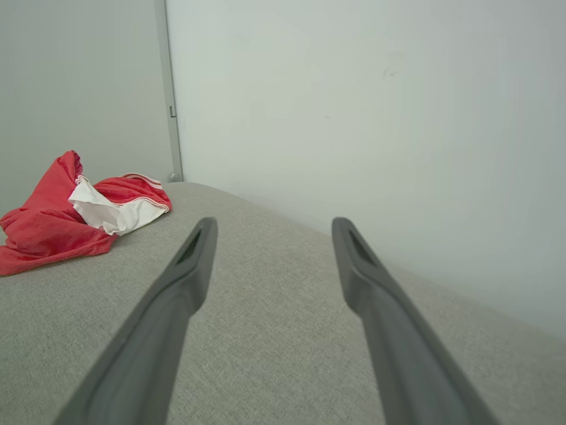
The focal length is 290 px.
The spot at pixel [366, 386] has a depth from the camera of 9.6 in.
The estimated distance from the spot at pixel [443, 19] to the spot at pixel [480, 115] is 6.2 in.
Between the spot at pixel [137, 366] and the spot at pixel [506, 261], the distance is 22.7 in.
